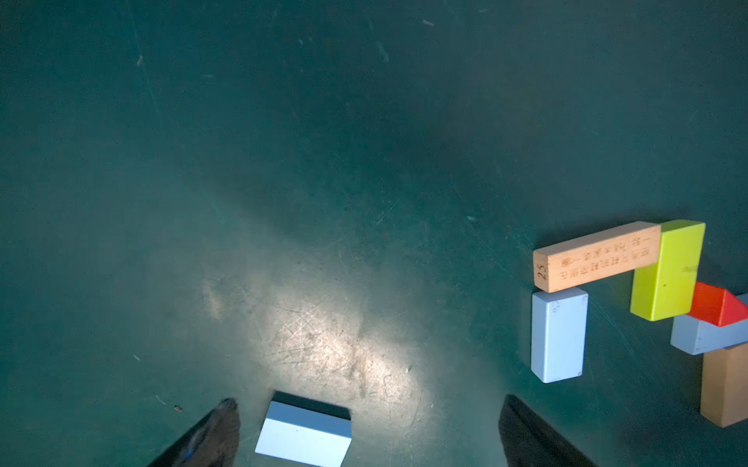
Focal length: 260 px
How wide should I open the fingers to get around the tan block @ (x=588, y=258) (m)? 0.028 m
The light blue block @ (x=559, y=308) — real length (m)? 0.062 m
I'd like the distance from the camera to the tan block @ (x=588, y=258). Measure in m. 0.163 m
